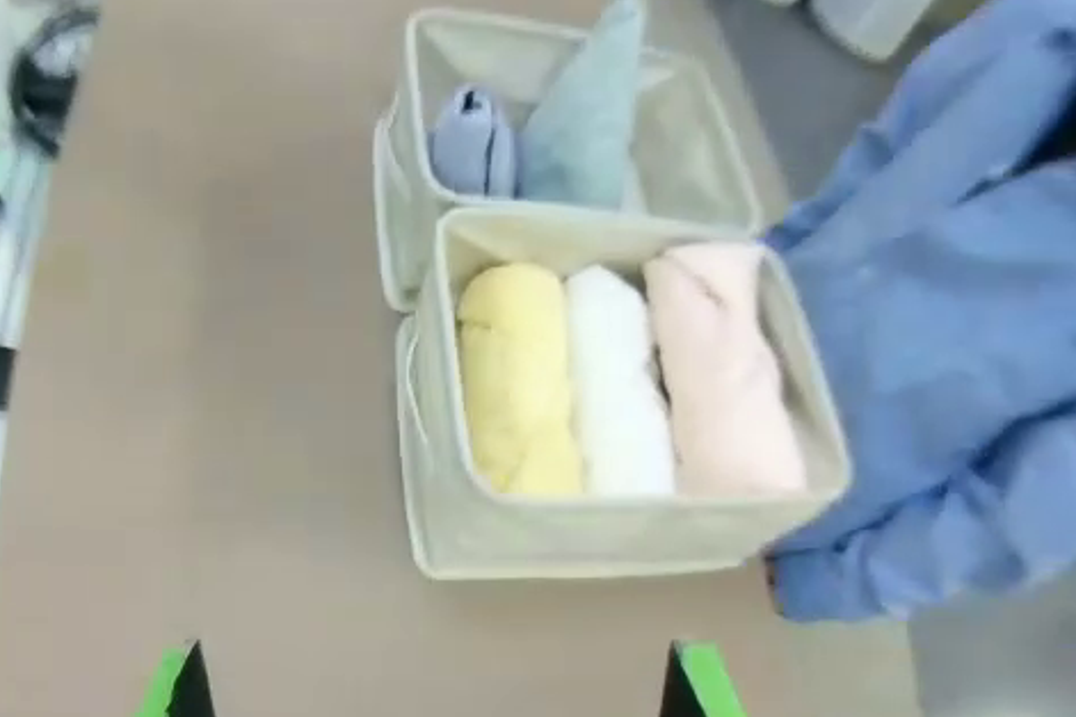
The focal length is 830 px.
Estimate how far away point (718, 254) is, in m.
0.578
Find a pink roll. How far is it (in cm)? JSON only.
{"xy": [720, 368], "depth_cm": 54.4}
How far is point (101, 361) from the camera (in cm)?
59.7
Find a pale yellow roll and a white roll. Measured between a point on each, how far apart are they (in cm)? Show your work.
Pale yellow roll: pixel (515, 373), depth ≈ 57.9 cm
White roll: pixel (613, 377), depth ≈ 59.4 cm
Offset across the image ≈ 7.4 cm
Depth offset = 59.4 - 57.9 = 1.5 cm
Straight-line distance = √(offset across the image² + depth offset²) = √(7.4² + 1.5²) = 7.6 cm
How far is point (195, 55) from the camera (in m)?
0.748
